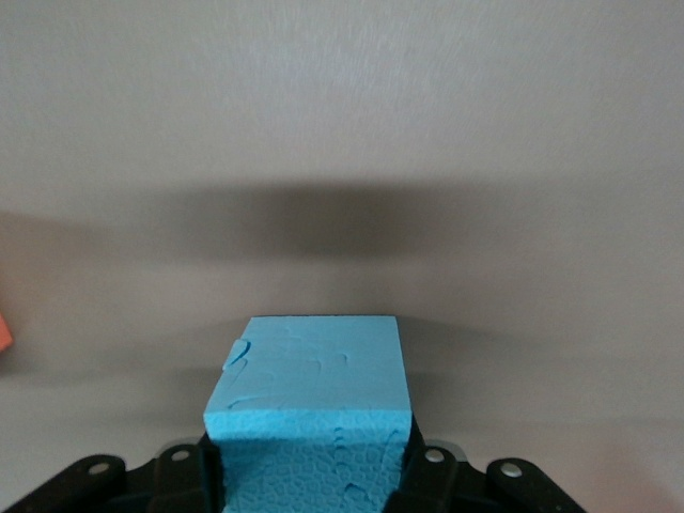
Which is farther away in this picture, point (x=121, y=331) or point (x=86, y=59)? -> point (x=121, y=331)
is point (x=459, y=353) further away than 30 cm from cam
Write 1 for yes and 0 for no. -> 0
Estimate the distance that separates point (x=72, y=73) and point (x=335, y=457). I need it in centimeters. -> 15.9 cm
